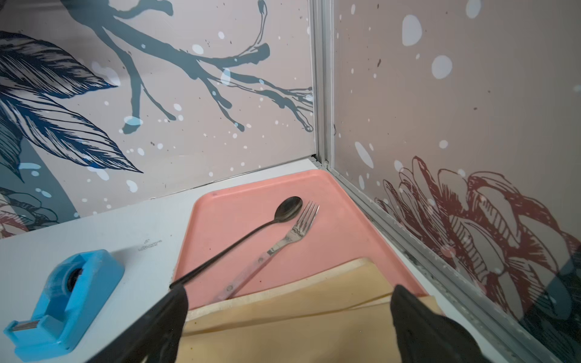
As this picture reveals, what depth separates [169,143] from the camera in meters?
0.456

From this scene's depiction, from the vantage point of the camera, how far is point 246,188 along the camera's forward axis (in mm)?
425

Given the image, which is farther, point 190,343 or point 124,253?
point 124,253

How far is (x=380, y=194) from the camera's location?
1.294 feet

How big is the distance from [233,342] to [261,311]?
0.036 metres

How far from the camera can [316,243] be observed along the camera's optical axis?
0.291m

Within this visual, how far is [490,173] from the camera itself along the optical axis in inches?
8.71

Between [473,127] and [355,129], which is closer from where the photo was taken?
[473,127]

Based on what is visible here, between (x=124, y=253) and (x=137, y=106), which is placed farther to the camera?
(x=137, y=106)

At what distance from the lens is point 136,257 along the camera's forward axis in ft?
0.996

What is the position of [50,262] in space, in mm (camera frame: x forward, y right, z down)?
(314, -367, 119)

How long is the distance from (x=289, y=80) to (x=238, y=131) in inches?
6.47

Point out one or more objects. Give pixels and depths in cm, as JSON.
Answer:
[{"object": "napkin", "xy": [283, 317], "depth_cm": 20.7}, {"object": "spoon", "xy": [287, 209], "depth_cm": 34.2}, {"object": "tape dispenser", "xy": [66, 299], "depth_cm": 22.6}, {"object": "tray", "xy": [226, 213], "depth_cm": 36.6}]

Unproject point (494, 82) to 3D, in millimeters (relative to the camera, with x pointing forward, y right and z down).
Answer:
(200, 203, -89)

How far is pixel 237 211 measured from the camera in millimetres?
368

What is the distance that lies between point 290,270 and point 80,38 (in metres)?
0.497

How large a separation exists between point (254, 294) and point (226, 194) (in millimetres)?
226

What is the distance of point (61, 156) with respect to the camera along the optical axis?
0.397m
